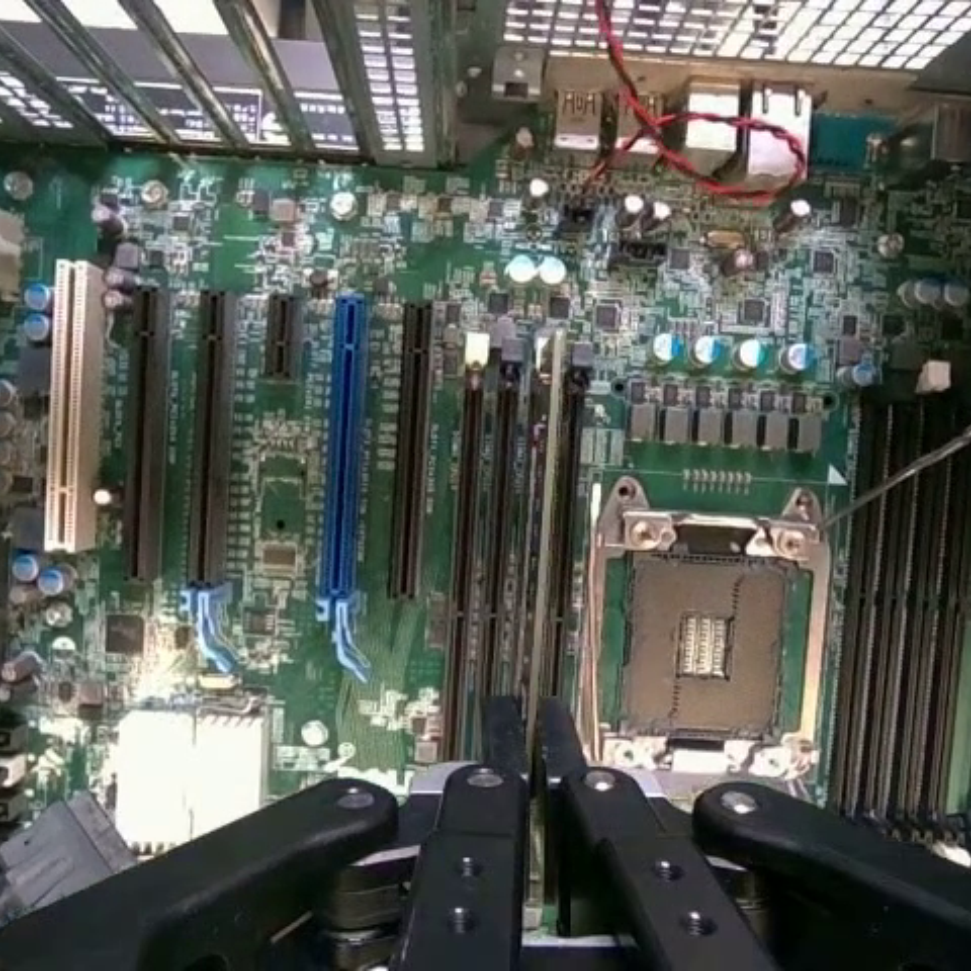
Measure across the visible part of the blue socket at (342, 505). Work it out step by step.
Physical size ≈ 10.9 cm
Endpoints: (341, 296), (343, 668)
Apparent size = sqrt((343 - 341)^2 + (668 - 296)^2) = 372 px
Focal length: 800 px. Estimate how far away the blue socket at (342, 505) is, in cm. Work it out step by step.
Depth = focal length * physical size / apparent size = 800 * 10.9 / 372 = 23.4 cm
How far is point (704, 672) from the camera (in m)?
0.25
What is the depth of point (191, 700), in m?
0.25
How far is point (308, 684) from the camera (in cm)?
24.9
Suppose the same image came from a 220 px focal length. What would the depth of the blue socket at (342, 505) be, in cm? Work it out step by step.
Depth = focal length * physical size / apparent size = 220 * 10.9 / 372 = 6.4 cm
